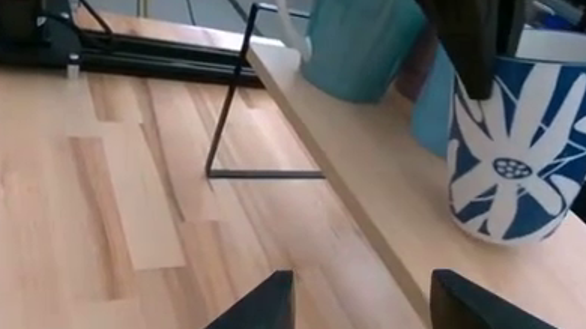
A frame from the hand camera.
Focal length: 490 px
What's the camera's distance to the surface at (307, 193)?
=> ~21 inches
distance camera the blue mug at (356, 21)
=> ~14 inches
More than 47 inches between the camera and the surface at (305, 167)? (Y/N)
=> N
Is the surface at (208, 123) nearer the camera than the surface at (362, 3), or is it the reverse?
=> the surface at (362, 3)
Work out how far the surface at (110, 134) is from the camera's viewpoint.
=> ~20 inches
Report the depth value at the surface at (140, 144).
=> ~20 inches
